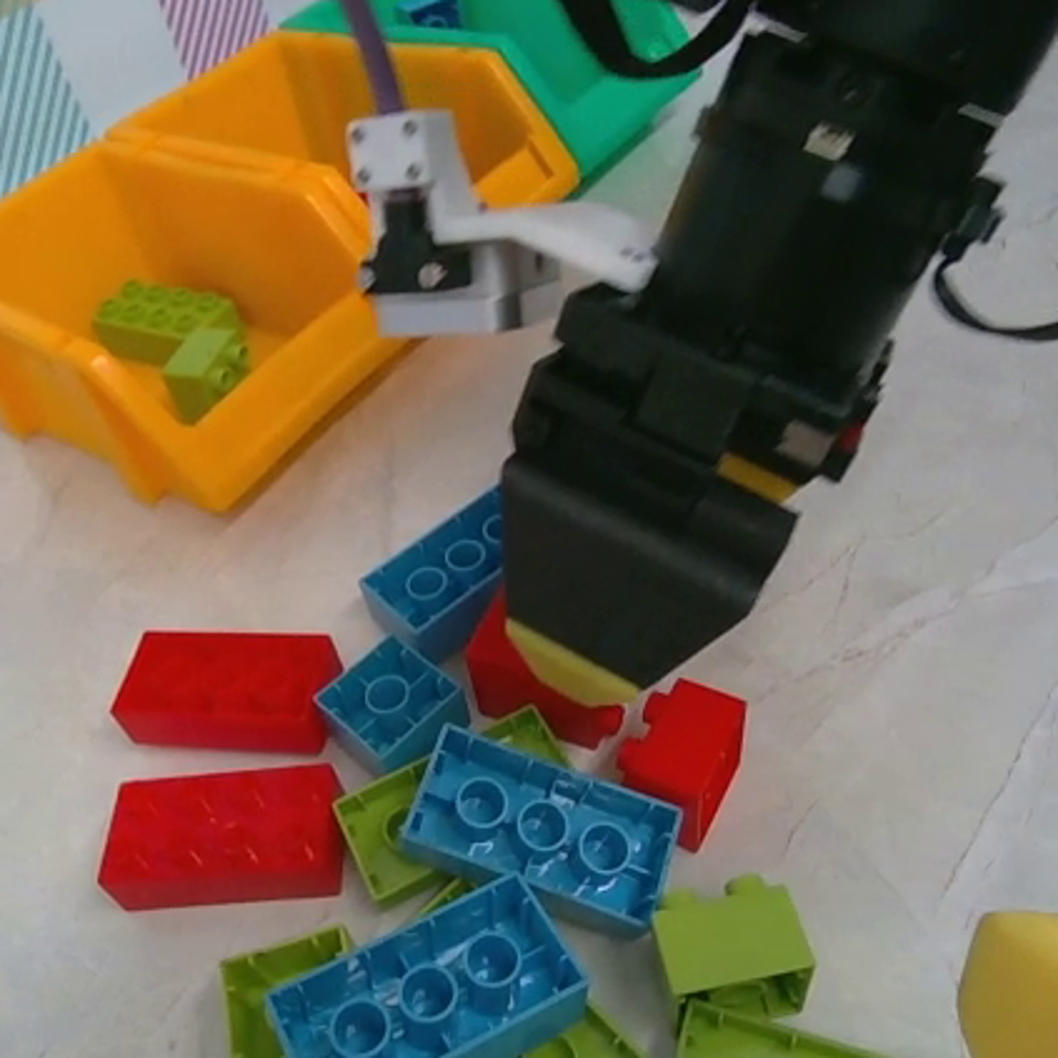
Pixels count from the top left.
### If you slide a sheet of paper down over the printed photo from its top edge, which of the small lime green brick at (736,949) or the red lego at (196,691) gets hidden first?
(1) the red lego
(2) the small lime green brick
(1) the red lego

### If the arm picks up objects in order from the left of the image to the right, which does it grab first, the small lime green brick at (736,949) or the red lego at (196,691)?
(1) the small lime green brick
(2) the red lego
(2) the red lego

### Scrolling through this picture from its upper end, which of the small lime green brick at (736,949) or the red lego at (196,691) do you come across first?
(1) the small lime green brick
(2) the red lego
(2) the red lego

